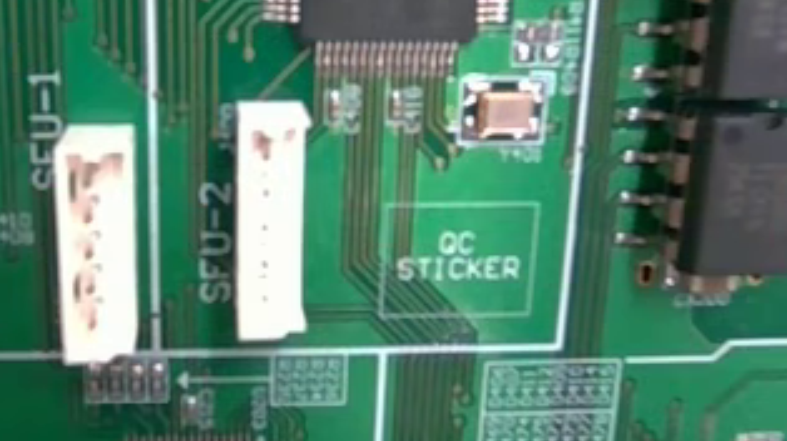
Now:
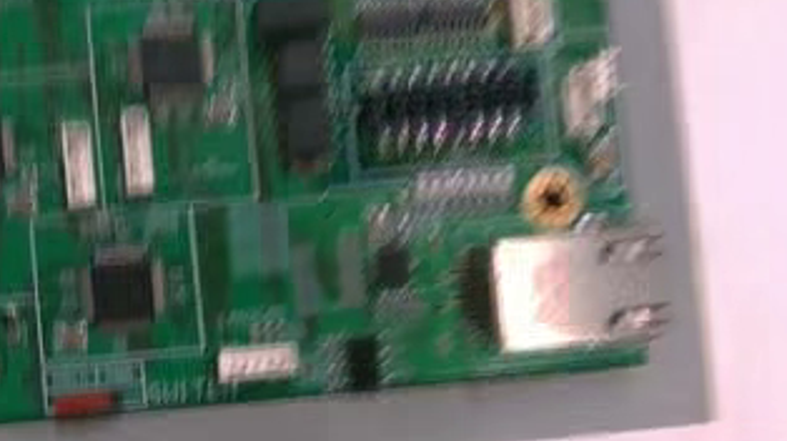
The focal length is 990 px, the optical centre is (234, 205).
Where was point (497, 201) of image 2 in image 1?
out of view
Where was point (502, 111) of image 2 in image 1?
out of view
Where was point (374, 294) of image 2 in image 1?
out of view
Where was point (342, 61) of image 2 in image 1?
out of view
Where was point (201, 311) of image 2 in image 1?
out of view
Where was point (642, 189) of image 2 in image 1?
out of view
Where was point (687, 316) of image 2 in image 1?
out of view
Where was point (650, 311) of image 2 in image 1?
out of view
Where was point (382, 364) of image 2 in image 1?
out of view
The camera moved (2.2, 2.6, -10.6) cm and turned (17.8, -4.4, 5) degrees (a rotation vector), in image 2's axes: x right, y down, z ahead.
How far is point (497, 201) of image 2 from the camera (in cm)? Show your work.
Same point in image 1: out of view, so can't triangulate
Depth ≈ 15.7 cm
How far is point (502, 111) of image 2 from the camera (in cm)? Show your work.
Same point in image 1: out of view, so can't triangulate
Depth ≈ 15.6 cm
